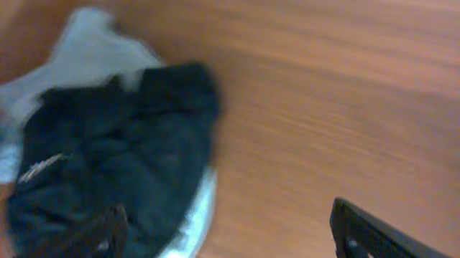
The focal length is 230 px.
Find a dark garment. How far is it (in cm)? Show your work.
Position in the image: (130, 137)
Endpoints: (23, 154), (207, 162)
Span in pixels = sqrt((207 - 23)^2 + (162 - 154)^2) = 184 px
Real span ≈ 21.1 cm
Depth = focal length * real span / span in pixels = 230 * 21.1 / 184 = 26.4 cm
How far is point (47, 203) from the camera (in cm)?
22.8
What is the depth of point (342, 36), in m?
0.30
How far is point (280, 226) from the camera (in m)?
0.24
